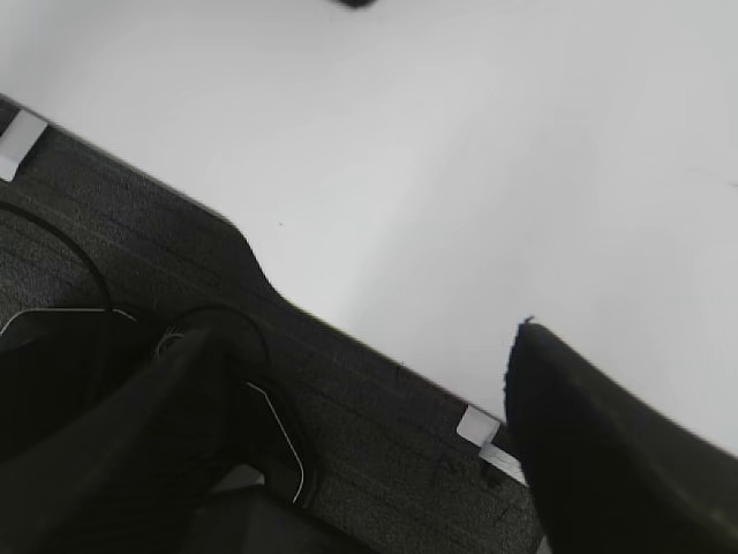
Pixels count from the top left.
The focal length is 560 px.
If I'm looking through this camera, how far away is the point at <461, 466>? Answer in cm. Approx. 98.7 centimeters.
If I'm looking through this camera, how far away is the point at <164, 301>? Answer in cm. Approx. 103.9 centimeters.
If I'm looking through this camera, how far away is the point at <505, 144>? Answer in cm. Approx. 33.2 centimeters.
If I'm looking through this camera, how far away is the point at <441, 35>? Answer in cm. Approx. 34.7 centimeters.
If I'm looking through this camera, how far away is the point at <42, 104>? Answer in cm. Approx. 33.6 centimeters.
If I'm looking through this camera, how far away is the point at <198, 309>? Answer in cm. Approx. 103.1 centimeters.
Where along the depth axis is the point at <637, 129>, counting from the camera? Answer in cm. Approx. 33.5 centimeters.
